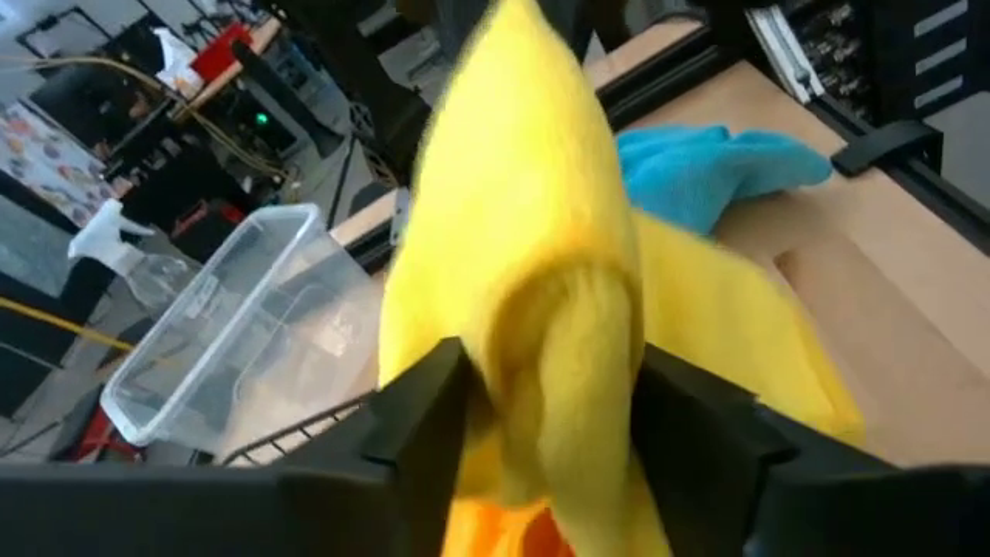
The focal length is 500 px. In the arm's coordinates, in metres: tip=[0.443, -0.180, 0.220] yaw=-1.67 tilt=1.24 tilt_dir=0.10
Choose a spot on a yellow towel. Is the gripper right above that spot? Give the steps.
Yellow towel: at (542, 331)
Spot straight below the gripper: (545, 370)
Gap right in the picture ≈ 0.009 m
Gap up in the picture ≈ -0.010 m, after correcting for the viewing angle (in raw pixels, the point is above the landing spot)
Picture right, in the arm's axes = (cos(yaw), sin(yaw)) = (cos(-1.67), sin(-1.67)) = (-0.099, -0.995)
Picture up, in the arm's axes = (-sin(yaw), cos(yaw)) = (0.995, -0.099)
Move = gap right × picture right + gap up × picture up = 0.009 × (-0.099, -0.995) + (-0.010) × (0.995, -0.099) = (-0.011, -0.008) m
Target = tip + move = (0.443, -0.180) + (-0.011, -0.008) = (0.432, -0.188) m
Distance to move = √((-0.011)² + (-0.008)²) = 0.014 m
Lined up (within 0.02 m)? 0.014 < 0.02, so yes
